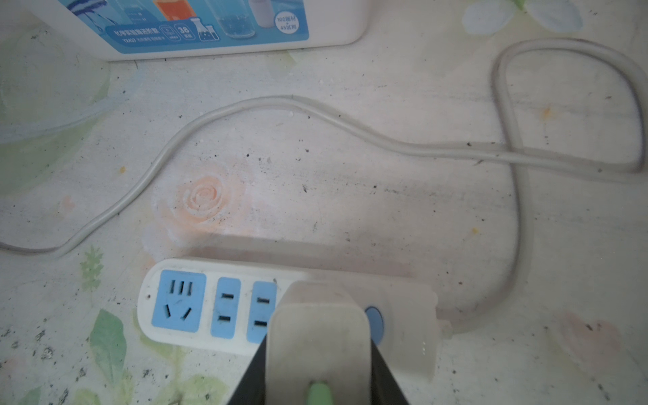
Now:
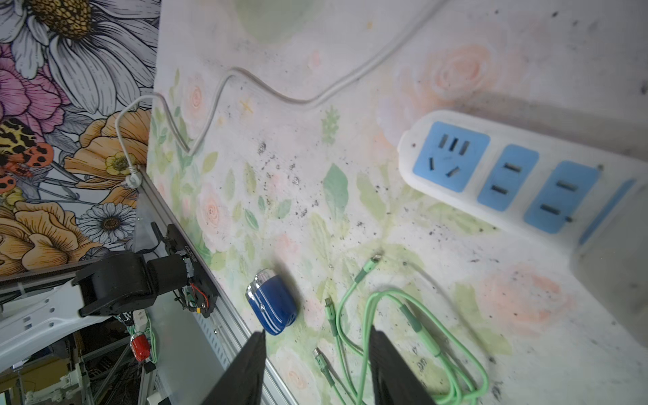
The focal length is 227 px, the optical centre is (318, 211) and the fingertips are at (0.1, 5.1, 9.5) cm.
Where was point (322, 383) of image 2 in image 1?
out of view
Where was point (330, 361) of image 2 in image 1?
out of view
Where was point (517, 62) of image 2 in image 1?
[238, 185]
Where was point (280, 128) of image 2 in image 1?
[20, 289]
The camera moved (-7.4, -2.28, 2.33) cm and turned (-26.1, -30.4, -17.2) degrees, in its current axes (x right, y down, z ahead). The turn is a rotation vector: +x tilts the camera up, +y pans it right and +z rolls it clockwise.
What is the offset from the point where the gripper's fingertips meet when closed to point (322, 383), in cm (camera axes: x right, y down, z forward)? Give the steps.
Same point in image 1: out of view, so can't triangulate
Depth by eye ≈ 27.9 cm
Right of the camera ≈ 0.6 cm
Down from the camera ≈ 19.7 cm
Offset = (right, down, depth) − fingertips = (0.6, 19.7, 27.9) − (0.1, 5.1, 9.5) = (0.5, 14.6, 18.4) cm
Would the fingertips close on that exact spot? no
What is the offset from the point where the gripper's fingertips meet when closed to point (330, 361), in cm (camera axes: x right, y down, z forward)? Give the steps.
Same point in image 1: out of view, so can't triangulate
Depth by eye ≈ 26.8 cm
Right of the camera ≈ 1.4 cm
Down from the camera ≈ 16.5 cm
Offset = (right, down, depth) − fingertips = (1.4, 16.5, 26.8) − (0.1, 5.1, 9.5) = (1.3, 11.4, 17.3) cm
Would the fingertips close on that exact spot? no
